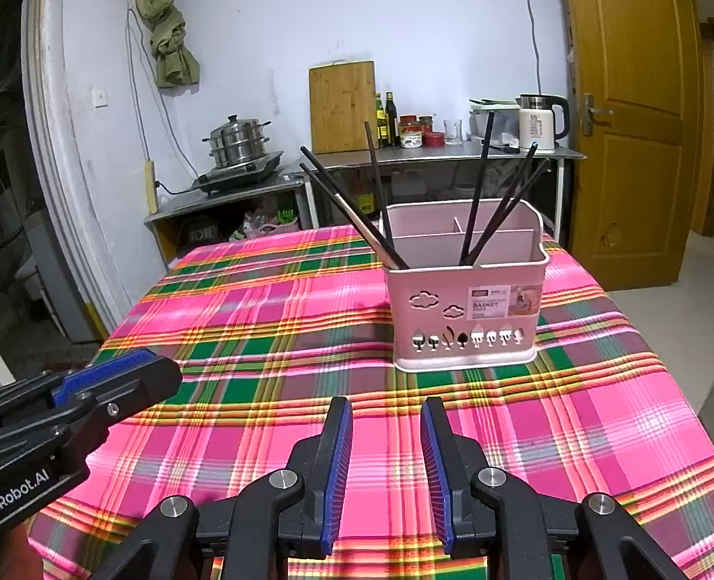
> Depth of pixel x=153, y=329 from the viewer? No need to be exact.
~50 centimetres
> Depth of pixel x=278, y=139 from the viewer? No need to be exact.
~171 centimetres
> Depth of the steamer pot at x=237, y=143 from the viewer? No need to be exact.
~141 centimetres
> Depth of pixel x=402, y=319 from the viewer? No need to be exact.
~33 centimetres
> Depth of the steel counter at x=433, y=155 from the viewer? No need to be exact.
~130 centimetres
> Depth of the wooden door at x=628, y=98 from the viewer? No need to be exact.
~110 centimetres
